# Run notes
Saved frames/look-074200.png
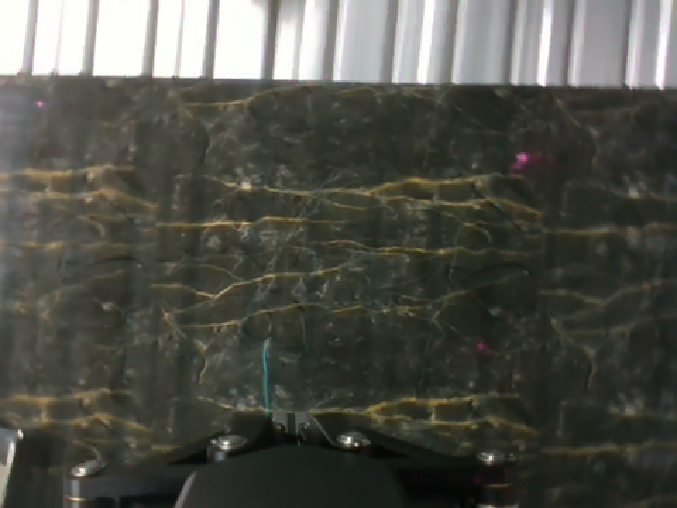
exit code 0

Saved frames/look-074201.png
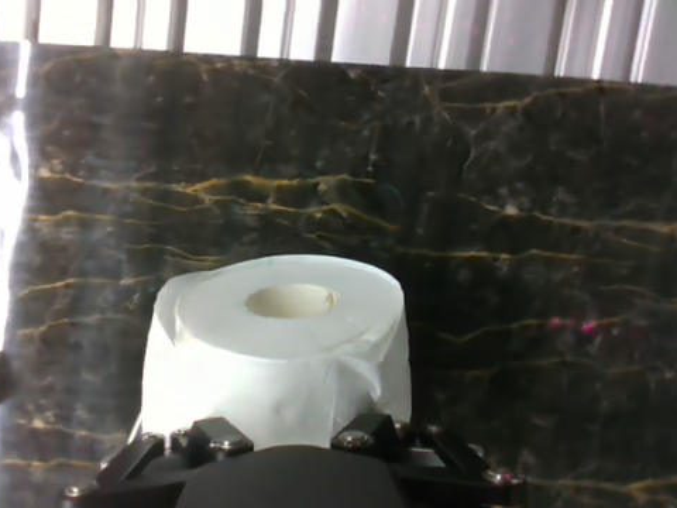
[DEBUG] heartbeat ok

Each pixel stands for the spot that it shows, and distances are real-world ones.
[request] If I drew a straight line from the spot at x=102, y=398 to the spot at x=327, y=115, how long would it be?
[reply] 8.3 inches
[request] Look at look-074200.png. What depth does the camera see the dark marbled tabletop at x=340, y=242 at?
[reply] 17.0 inches
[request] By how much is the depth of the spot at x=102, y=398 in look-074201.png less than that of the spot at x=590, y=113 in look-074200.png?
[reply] 2.8 inches
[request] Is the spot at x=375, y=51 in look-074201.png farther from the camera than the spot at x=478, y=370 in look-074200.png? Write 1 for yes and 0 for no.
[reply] 0
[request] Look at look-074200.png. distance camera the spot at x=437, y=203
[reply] 17.1 inches
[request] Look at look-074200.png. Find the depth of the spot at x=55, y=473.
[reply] 16.5 inches
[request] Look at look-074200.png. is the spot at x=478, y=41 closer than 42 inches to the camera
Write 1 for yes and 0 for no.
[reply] 1
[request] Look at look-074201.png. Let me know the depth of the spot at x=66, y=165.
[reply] 13.8 inches
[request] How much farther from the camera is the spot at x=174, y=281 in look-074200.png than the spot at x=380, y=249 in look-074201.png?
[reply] 2.6 inches
